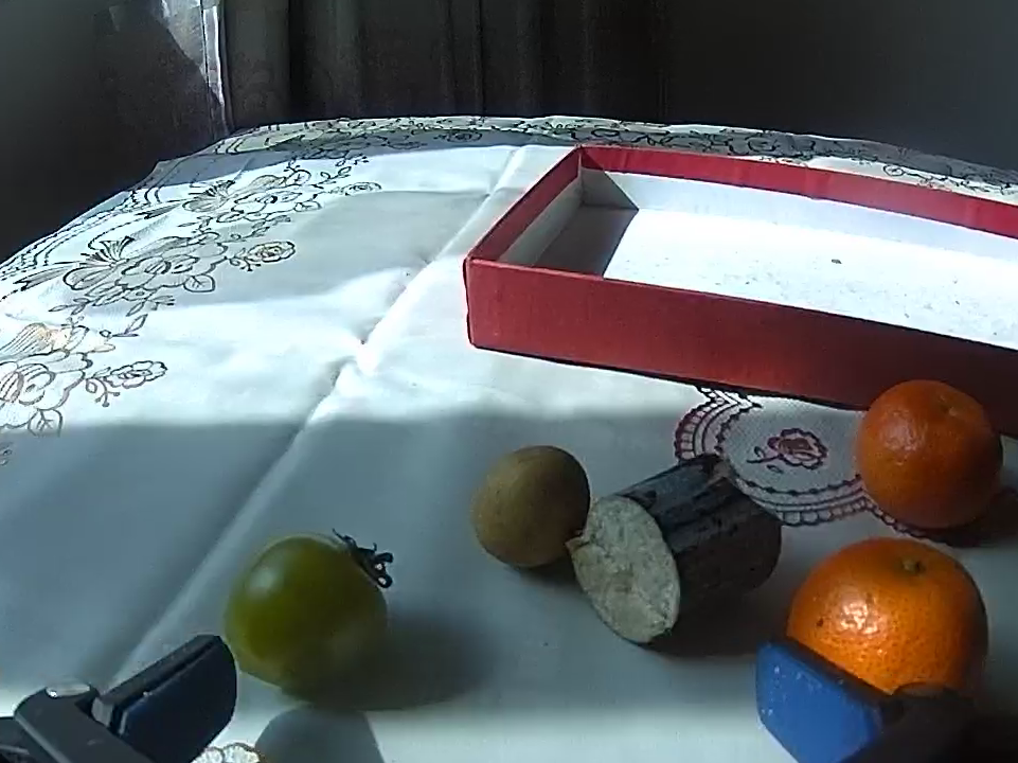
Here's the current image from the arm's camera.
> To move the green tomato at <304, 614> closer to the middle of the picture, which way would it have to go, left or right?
Right.
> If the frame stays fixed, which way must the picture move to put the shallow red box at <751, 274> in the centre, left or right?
Left.
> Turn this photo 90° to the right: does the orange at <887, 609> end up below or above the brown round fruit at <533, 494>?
Below.
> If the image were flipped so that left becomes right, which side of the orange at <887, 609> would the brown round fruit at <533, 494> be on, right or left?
Right.
